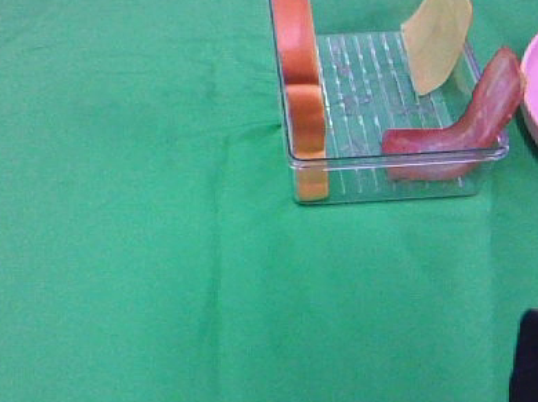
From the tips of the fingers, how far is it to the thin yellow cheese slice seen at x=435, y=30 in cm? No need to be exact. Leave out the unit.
42

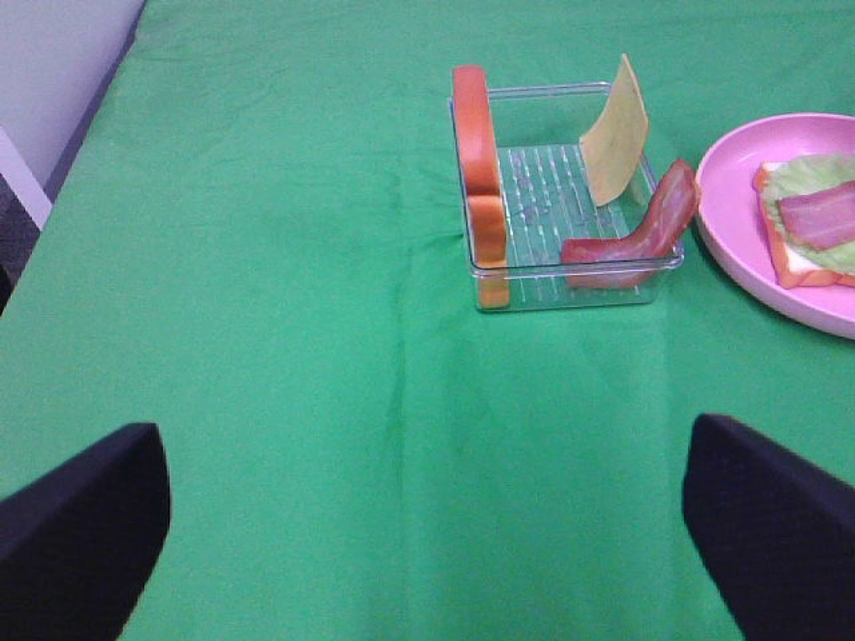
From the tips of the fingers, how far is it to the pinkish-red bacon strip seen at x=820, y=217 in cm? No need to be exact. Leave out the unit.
43

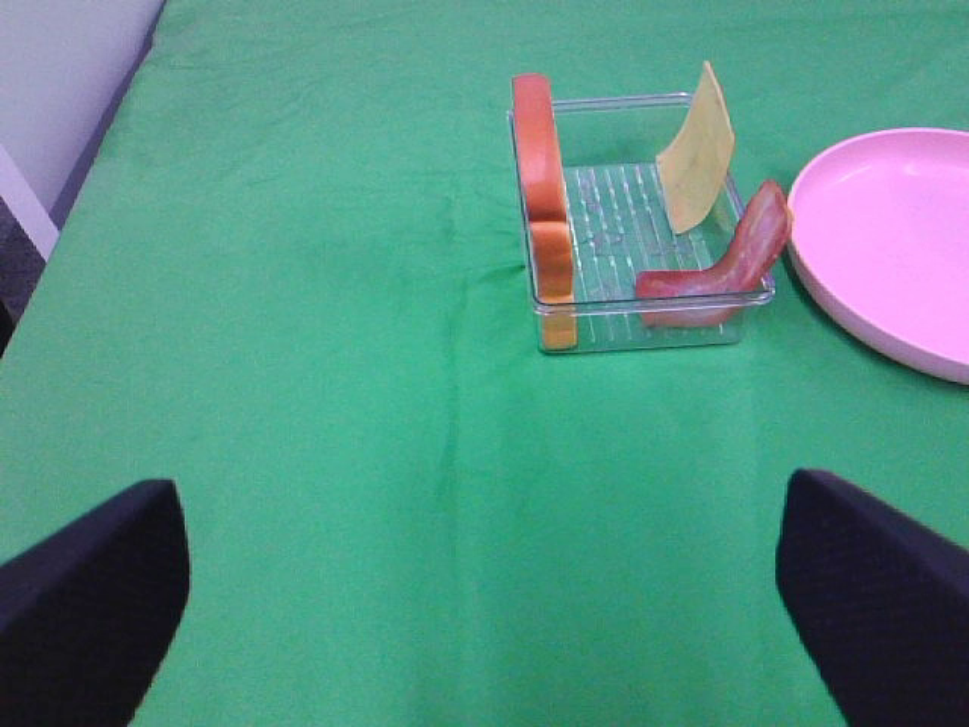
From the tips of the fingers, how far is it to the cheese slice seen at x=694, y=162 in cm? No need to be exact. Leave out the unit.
42

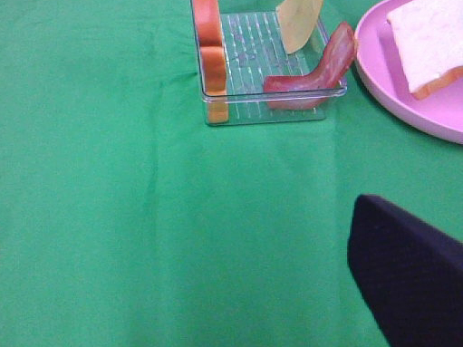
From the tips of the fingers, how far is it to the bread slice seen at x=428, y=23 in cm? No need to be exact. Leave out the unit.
44

